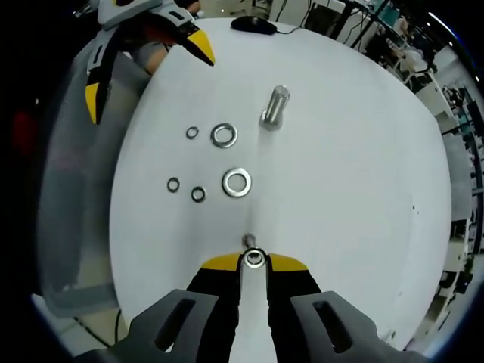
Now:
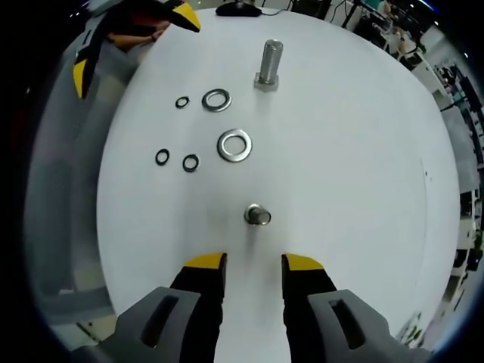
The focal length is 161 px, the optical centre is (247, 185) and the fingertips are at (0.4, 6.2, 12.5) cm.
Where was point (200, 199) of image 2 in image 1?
[205, 225]
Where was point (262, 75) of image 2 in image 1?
[268, 115]
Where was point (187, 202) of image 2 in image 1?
[193, 227]
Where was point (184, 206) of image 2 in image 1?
[190, 230]
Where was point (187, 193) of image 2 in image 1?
[194, 220]
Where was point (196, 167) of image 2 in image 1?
[202, 199]
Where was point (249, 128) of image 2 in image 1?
[252, 166]
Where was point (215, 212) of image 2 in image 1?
[216, 238]
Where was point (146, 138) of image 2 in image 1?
[157, 164]
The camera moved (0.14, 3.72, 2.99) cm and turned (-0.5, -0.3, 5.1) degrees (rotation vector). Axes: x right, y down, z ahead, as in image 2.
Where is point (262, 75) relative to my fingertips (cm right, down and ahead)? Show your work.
Same point in image 1: (268, 115)
Lens distortion: too large to triangulate
Depth ≈ 15.6 cm
Right of the camera ≈ 1.7 cm
Down from the camera ≈ -12.9 cm
Offset = (right, down, depth) − fingertips = (1.7, -12.9, 15.6) − (0.4, 6.2, 12.5) = (1.3, -19.1, 3.1) cm
If I closed now, would that point be between the fingertips? no
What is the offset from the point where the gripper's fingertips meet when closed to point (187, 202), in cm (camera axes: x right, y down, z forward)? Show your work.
Same point in image 1: (193, 227)
Lens distortion: too large to triangulate
Depth ≈ 15.1 cm
Right of the camera ≈ -6.0 cm
Down from the camera ≈ 1.7 cm
Offset = (right, down, depth) − fingertips = (-6.0, 1.7, 15.1) − (0.4, 6.2, 12.5) = (-6.4, -4.5, 2.6) cm
If I closed now, would that point be between the fingertips? no
